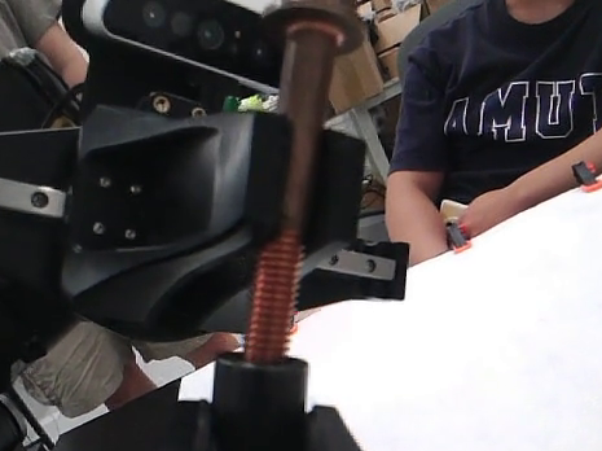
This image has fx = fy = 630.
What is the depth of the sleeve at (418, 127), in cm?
99.7
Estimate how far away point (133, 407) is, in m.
0.717
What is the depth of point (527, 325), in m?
0.468
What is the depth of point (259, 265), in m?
0.114
